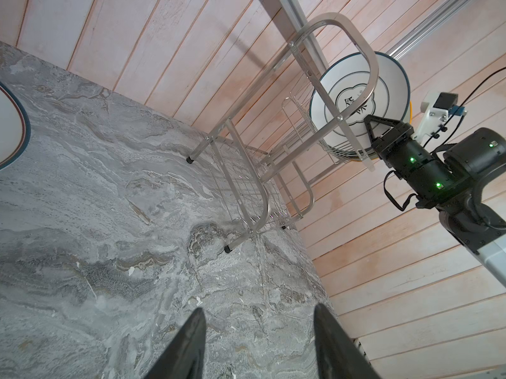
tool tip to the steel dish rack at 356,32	396 mm.
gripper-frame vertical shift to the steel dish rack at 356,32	Up by 150 mm.
